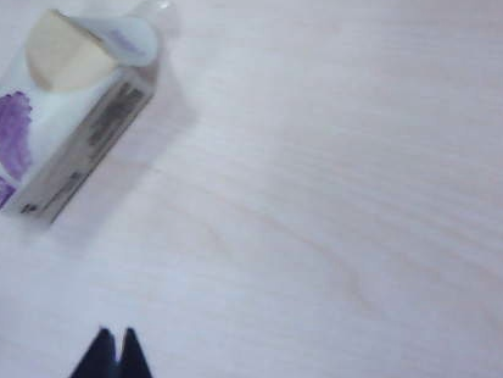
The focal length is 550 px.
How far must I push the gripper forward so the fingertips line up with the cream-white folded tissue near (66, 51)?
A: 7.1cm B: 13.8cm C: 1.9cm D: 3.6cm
B

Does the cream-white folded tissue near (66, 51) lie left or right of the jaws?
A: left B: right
A

